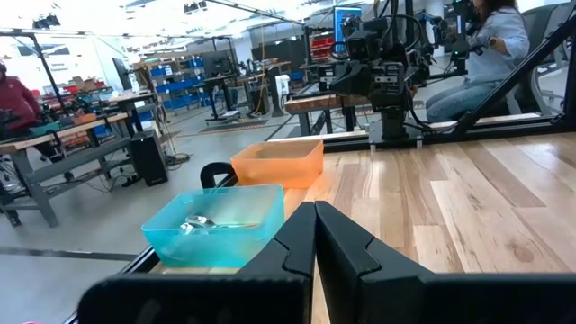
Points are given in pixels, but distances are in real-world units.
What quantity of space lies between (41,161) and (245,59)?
3.414m

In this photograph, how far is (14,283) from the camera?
2050 millimetres

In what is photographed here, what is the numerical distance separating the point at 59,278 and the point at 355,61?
246.3 centimetres

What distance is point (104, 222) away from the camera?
8.952ft

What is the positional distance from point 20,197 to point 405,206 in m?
4.294

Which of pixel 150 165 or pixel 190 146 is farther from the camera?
pixel 190 146

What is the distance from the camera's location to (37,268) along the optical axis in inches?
85.92

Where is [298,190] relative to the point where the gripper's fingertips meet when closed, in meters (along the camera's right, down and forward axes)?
(0.007, 0.032, 0.475)

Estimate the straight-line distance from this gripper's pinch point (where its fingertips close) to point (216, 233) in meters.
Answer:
0.286

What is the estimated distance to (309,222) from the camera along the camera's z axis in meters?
0.084

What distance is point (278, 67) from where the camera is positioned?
5.172m

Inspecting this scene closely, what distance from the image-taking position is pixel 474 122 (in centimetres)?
65.2

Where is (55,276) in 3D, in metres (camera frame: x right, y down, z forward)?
(-1.659, 0.794, 2.040)

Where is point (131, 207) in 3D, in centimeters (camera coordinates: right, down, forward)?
(-161.0, 43.7, 295.3)

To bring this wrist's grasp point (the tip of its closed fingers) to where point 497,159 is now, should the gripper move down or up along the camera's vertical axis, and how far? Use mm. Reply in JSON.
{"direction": "up", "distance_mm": 28}

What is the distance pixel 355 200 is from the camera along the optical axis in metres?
0.503

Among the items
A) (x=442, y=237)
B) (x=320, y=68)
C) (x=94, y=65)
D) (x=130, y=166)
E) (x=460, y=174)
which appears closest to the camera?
(x=442, y=237)

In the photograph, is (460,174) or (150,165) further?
(150,165)

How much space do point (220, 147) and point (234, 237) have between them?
4066mm

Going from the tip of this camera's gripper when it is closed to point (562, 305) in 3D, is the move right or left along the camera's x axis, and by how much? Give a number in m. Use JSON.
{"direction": "right", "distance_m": 0.024}

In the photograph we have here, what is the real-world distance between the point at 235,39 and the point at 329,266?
18.569 feet

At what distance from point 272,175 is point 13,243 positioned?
3.307 meters

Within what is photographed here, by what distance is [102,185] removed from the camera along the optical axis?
12.326 feet

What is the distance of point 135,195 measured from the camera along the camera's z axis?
326.2cm

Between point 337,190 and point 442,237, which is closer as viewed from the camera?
point 442,237

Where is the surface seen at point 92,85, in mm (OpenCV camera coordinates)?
(-2839, -1130, 4148)

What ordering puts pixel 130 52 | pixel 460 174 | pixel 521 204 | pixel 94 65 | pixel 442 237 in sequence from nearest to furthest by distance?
pixel 442 237
pixel 521 204
pixel 460 174
pixel 94 65
pixel 130 52
